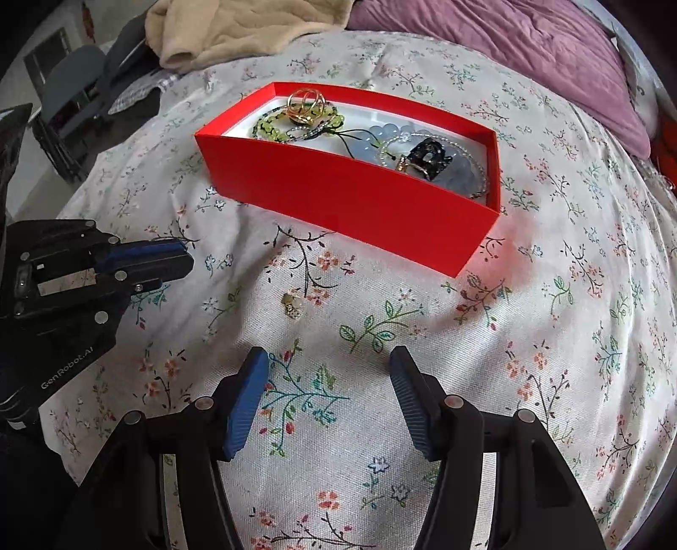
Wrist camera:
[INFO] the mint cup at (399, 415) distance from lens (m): no mint cup visible
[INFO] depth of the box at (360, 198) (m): 0.124
